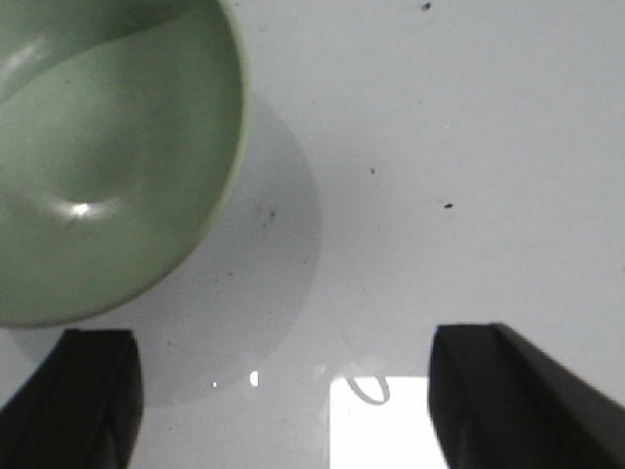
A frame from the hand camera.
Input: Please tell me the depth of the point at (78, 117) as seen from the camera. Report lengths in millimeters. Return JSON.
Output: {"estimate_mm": 251}
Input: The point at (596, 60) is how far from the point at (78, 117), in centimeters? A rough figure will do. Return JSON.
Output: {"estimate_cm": 21}
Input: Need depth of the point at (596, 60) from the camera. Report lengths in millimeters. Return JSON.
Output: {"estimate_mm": 263}
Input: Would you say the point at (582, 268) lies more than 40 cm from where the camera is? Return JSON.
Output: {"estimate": false}
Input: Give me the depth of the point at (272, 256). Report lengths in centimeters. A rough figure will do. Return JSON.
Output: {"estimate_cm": 25}
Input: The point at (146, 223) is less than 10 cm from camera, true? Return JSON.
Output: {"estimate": false}
